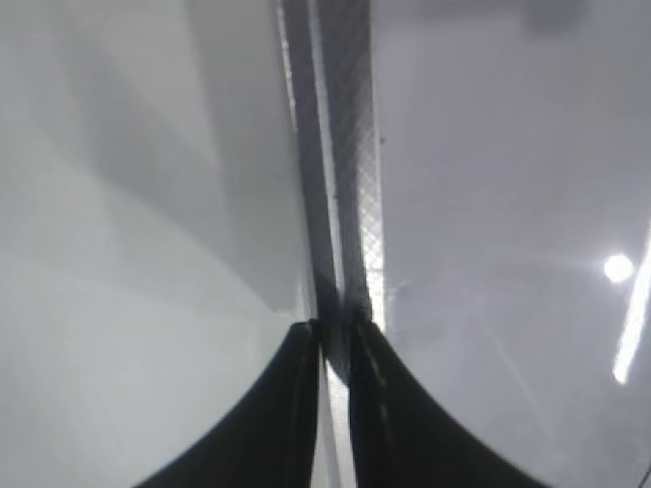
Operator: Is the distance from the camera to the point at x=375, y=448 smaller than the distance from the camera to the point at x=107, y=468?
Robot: Yes
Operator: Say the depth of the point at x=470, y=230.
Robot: 14.3 cm
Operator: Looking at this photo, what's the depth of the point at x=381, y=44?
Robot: 11.3 cm
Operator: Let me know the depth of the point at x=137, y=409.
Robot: 14.6 cm
